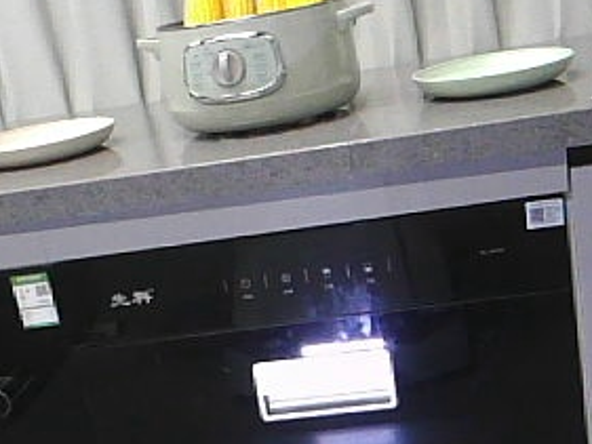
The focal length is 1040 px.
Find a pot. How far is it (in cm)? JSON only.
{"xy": [255, 72], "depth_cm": 118.9}
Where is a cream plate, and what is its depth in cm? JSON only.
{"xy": [83, 131], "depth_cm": 129.8}
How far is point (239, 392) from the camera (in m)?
1.229
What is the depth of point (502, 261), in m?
1.146
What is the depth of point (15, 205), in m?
1.157
